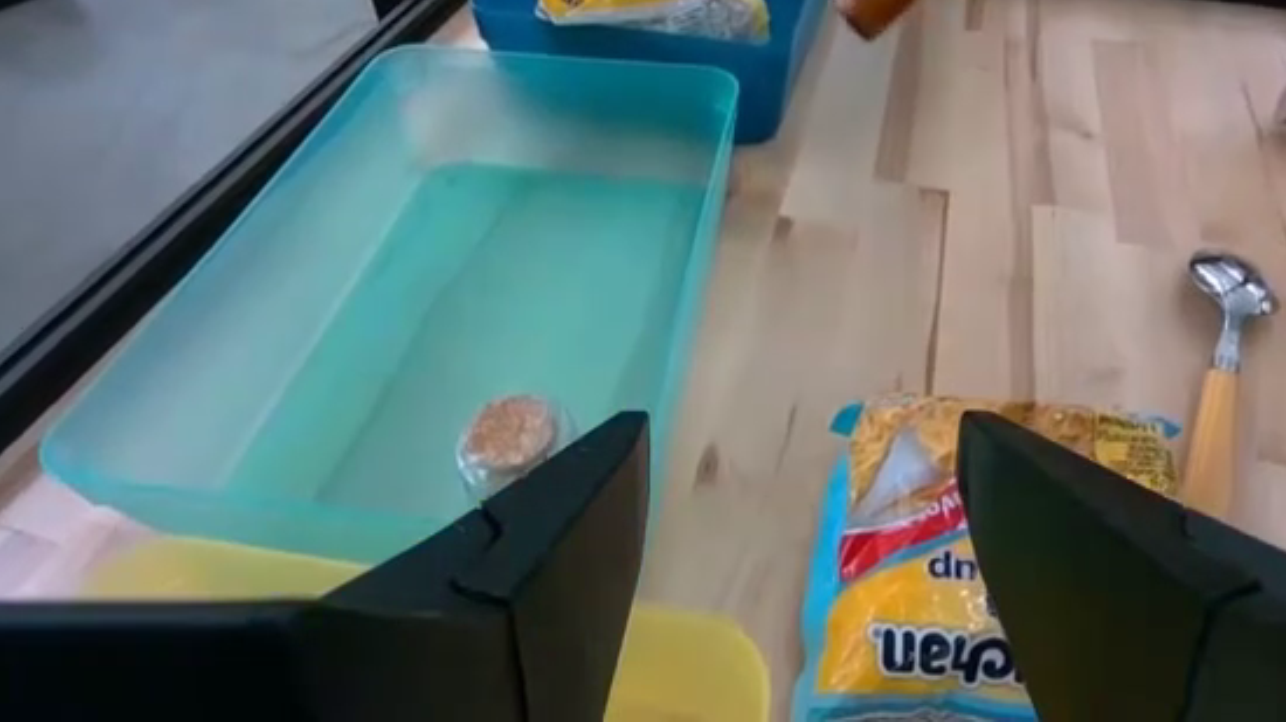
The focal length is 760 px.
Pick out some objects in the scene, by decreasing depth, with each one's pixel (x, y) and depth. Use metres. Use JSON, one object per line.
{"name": "blue plastic bin", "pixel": [461, 232], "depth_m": 0.391}
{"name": "spoon with wooden handle", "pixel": [1207, 487], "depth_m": 0.293}
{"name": "small spice jar", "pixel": [510, 435], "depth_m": 0.240}
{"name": "yellow plastic bin", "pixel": [674, 664], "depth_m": 0.223}
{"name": "yellow ranch snack bag", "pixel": [901, 620], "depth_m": 0.216}

